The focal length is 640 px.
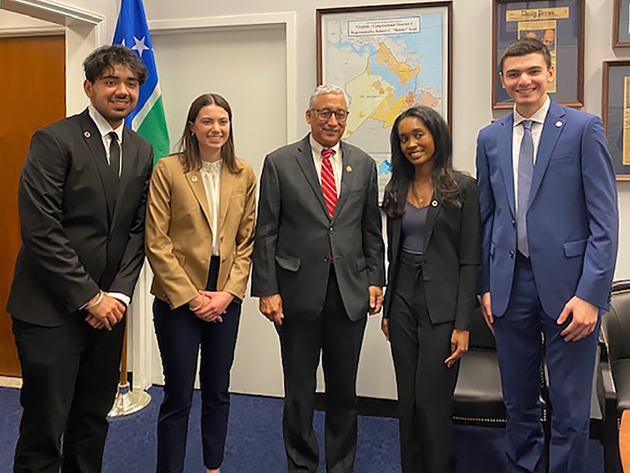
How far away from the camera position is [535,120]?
2.14 m

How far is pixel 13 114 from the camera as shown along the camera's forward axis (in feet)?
12.3

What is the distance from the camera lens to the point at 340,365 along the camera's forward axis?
2.46m

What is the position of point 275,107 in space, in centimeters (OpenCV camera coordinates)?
(-22, -70, 349)

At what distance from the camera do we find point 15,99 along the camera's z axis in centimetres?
375

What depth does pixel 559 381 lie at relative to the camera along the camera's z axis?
213 cm

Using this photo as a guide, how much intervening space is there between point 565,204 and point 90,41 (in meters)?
2.57

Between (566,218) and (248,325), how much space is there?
6.71 ft

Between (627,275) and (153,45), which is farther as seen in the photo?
(153,45)

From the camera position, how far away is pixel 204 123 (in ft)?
7.50

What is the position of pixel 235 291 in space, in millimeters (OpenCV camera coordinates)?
(-290, 200, 2350)

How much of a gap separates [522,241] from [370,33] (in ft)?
5.10

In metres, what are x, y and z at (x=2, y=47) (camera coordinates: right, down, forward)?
(-1.83, -1.11, 3.76)

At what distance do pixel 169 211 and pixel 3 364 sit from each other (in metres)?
2.32

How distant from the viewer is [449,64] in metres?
3.12

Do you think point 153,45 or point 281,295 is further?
point 153,45

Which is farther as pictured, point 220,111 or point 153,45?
point 153,45

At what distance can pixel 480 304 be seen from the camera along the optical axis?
2652mm

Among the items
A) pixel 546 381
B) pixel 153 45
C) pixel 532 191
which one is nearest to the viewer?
pixel 532 191

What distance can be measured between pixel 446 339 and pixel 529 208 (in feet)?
1.74

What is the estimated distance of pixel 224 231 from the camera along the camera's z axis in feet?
7.69

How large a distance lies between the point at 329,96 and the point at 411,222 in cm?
54

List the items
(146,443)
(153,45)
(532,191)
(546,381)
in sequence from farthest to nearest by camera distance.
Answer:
(153,45)
(146,443)
(546,381)
(532,191)
